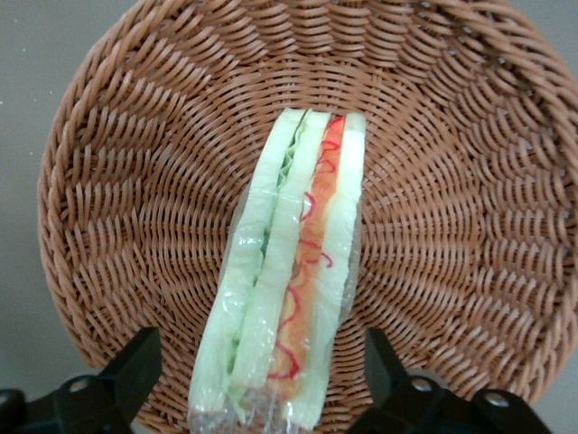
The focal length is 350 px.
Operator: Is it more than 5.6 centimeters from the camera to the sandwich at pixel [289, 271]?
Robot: yep
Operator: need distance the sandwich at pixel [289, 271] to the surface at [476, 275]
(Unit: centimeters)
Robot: 14.5
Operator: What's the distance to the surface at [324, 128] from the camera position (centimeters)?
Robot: 17.4
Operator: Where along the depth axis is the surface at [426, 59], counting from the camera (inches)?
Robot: 7.1
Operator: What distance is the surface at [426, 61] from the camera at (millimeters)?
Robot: 182
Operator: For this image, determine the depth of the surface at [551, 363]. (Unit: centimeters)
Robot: 18.2
